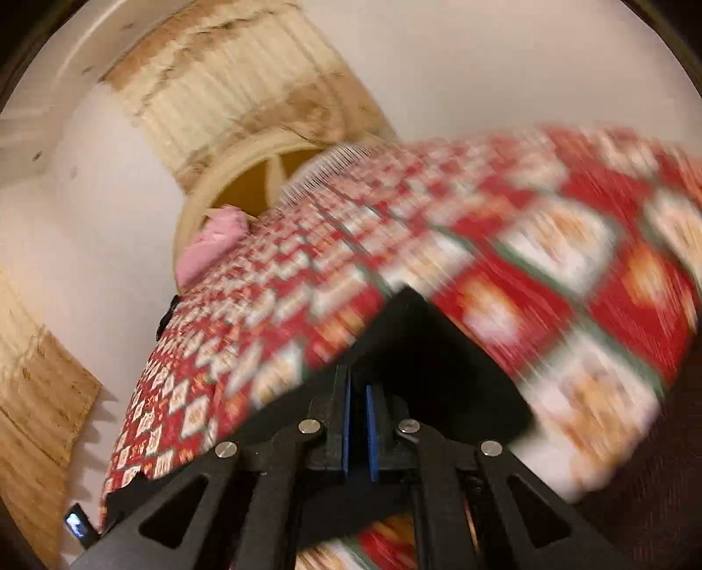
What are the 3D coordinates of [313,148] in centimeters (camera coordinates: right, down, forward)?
(-25.7, -97.6, 151.2)

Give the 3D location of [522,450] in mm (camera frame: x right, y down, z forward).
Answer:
(75, 66, 90)

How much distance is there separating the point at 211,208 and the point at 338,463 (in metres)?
1.869

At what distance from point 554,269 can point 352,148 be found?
1.582 m

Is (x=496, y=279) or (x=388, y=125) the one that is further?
(x=388, y=125)

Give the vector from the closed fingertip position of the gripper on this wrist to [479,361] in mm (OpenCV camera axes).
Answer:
(66, -5, 2)

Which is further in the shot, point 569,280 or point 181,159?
point 181,159

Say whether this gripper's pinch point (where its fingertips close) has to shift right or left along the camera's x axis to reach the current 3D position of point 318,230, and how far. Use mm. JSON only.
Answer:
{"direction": "left", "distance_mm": 85}

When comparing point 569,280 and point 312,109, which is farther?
point 312,109

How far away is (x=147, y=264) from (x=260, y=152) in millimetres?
1161

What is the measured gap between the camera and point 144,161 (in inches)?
51.04

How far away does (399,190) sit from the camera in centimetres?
54.4

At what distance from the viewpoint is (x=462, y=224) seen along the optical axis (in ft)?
0.757

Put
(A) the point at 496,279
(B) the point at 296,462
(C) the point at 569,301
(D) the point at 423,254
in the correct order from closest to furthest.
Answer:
(B) the point at 296,462 < (C) the point at 569,301 < (A) the point at 496,279 < (D) the point at 423,254

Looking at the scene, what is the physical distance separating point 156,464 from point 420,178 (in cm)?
79.5

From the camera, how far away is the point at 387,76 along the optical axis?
1276mm

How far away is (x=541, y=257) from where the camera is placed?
0.144 metres

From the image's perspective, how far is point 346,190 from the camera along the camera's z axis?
0.845 metres

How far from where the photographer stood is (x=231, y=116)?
1335 millimetres

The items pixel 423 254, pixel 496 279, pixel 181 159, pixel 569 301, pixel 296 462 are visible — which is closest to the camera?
pixel 296 462

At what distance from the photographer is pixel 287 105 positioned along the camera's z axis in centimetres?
139.0

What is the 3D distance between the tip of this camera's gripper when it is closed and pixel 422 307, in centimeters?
7.5

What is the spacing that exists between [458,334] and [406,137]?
6.439 ft

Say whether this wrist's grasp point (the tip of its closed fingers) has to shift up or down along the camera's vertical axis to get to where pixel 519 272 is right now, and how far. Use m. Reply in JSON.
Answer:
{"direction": "up", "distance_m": 0.056}

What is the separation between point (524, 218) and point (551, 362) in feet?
0.408

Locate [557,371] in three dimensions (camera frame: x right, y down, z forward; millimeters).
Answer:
(98, 33, 101)

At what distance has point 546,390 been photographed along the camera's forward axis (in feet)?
0.328
